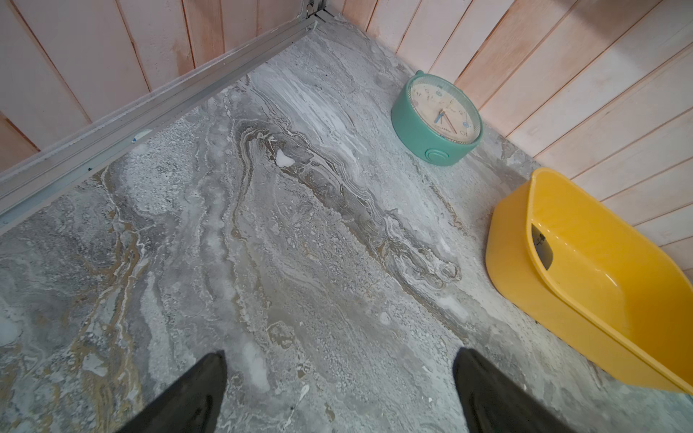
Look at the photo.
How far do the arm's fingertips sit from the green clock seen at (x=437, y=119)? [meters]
0.31
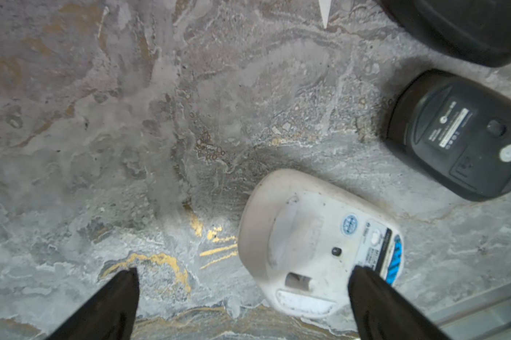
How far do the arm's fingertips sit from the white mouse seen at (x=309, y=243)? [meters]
0.04
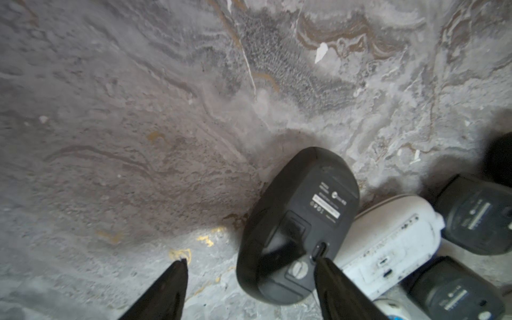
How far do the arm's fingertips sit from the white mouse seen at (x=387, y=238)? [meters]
0.10
